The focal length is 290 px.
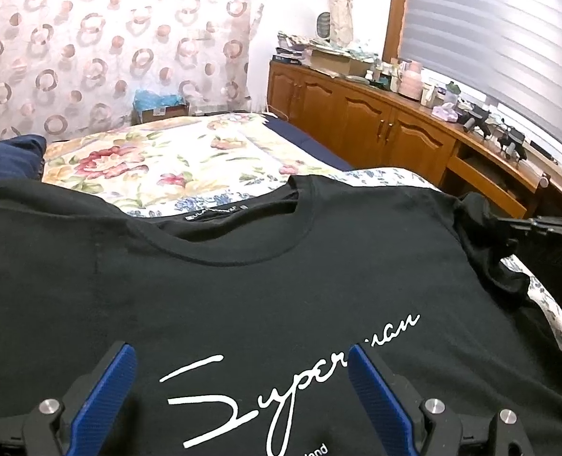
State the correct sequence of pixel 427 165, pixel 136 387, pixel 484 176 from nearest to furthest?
pixel 136 387, pixel 484 176, pixel 427 165

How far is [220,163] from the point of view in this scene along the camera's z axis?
0.948 meters

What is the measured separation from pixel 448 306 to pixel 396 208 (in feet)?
0.438

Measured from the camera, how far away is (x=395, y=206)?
319mm

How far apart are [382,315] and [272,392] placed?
10.1 cm

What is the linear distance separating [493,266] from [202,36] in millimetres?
2017

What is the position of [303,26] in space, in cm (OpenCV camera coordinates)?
(23.8, -163.1, 195.0)

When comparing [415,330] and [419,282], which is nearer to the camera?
[415,330]

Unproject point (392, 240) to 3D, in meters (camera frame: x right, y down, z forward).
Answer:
(0.109, 0.010, 0.271)

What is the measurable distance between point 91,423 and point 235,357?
0.333ft

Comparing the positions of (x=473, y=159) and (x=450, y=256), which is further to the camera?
(x=473, y=159)

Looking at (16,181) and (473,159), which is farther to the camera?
(473,159)

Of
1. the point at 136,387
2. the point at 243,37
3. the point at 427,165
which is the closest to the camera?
the point at 136,387

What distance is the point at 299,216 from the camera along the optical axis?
272 mm

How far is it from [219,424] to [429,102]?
1722 mm

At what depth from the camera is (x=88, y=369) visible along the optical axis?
0.107m

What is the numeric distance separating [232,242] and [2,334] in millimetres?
179

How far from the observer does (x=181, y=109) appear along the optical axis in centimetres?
164.0

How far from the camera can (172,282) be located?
177 mm

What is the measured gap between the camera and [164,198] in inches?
28.95

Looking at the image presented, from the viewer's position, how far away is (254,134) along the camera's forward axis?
120.5 cm

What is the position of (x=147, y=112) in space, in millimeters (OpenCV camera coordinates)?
(-786, -736, 1559)

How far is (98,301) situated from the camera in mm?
137
